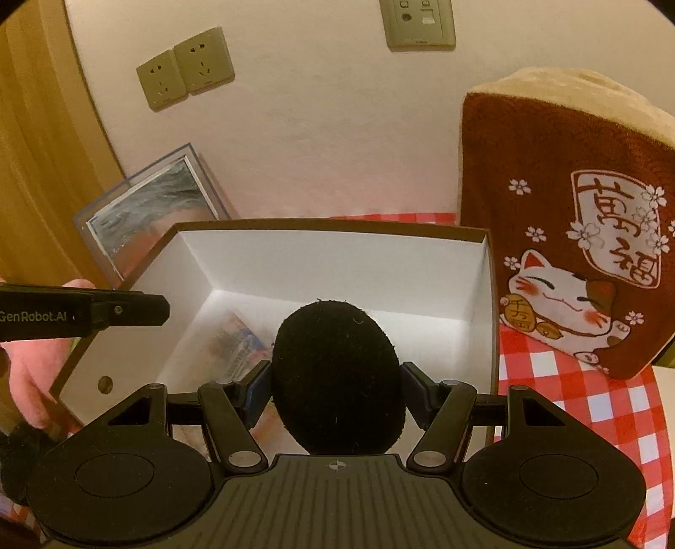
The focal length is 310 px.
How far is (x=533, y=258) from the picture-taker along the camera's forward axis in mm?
222

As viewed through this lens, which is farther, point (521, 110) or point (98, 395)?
point (98, 395)

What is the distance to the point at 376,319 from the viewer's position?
33.1 cm

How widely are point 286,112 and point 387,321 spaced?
1.018 ft

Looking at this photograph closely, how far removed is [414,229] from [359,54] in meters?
0.252

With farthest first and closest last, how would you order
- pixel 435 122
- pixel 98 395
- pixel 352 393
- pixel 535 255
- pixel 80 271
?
1. pixel 80 271
2. pixel 435 122
3. pixel 98 395
4. pixel 535 255
5. pixel 352 393

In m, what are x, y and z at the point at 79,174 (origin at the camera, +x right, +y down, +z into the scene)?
(-0.448, -0.205, 0.384)

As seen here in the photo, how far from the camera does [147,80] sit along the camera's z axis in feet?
1.139

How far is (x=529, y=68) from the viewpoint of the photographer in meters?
0.231

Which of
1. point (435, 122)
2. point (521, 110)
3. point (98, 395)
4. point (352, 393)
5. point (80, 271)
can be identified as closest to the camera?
point (352, 393)

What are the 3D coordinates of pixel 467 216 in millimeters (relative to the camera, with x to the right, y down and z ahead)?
(111, -65, 248)

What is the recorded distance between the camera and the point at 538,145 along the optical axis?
0.163 meters

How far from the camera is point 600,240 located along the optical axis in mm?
166

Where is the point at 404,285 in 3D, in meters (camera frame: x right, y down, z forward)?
(0.064, -0.007, 0.295)

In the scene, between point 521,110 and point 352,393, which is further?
point 521,110

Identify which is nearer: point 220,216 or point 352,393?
point 352,393

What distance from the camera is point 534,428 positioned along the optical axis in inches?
2.39

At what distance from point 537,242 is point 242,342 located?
0.312 m

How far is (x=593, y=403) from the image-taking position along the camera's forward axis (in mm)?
208

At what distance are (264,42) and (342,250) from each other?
30.6 centimetres

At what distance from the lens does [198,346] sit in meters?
0.354

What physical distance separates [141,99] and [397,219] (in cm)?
47.1

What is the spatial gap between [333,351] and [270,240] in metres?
0.208
